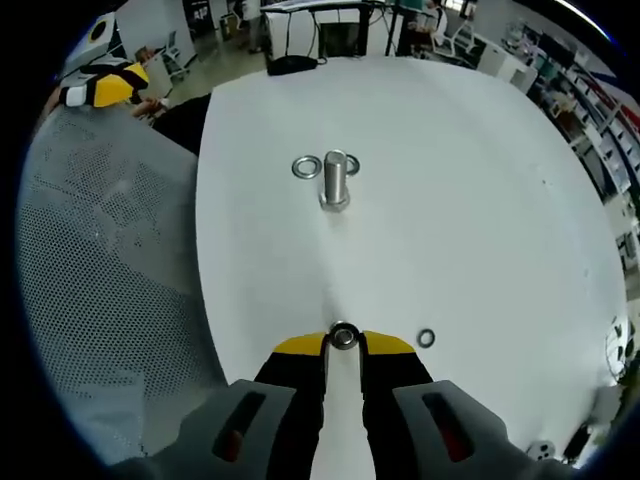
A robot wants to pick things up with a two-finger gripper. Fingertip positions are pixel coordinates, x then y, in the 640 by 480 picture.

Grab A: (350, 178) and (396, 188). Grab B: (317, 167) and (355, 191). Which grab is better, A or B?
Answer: B

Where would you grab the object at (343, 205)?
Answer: [[300, 188], [368, 175]]

